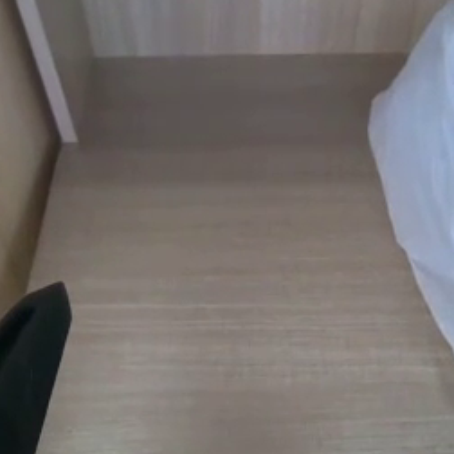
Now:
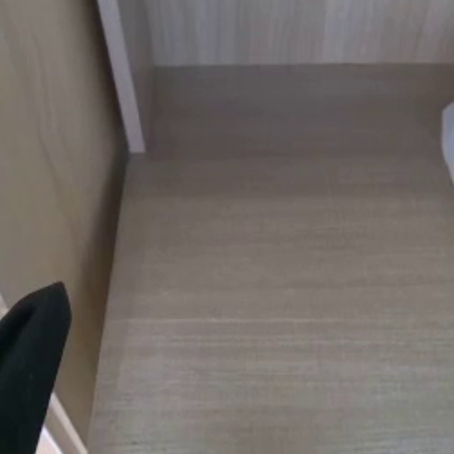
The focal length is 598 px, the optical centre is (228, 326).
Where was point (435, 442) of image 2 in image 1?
[340, 424]
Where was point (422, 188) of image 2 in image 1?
[350, 176]
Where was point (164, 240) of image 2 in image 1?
[89, 228]
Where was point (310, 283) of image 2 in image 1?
[230, 270]
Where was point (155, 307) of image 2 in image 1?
[75, 293]
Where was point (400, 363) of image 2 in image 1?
[313, 347]
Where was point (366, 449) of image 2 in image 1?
[271, 431]
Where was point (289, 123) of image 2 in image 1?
[223, 113]
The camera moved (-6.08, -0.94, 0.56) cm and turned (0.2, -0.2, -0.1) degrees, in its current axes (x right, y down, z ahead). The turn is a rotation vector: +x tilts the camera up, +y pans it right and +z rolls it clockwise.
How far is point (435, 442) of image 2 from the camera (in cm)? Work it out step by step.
Same point in image 1: (340, 424)
Lens distortion: small
Without the rotation = (340, 424) rotated by (-0.2, 0.2, 0.1) degrees = (342, 426)
Parallax in x = 342 - 435 = -93 px
Pixels from centre = 342 - 228 = 114 px
Depth = (focal length * move right - pixels from centre * move ahead) / parallax = (598 * (-6.08) - 114 * 0.56) / (-93) = (-3635.84 - 63.84) / (-93) = -3699.68 / (-93) = 39.8 cm
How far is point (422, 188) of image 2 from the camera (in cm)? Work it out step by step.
Same point in image 1: (350, 176)
Lens distortion: small
Without the rotation = (350, 176) rotated by (-0.2, 0.2, 0.1) degrees = (352, 178)
Parallax in x = 352 - 422 = -70 px
Pixels from centre = 352 - 228 = 124 px
Depth = (focal length * move right - pixels from centre * move ahead) / parallax = (598 * (-6.08) - 124 * 0.56) / (-70) = (-3635.84 - 69.44) / (-70) = -3705.28 / (-70) = 52.9 cm
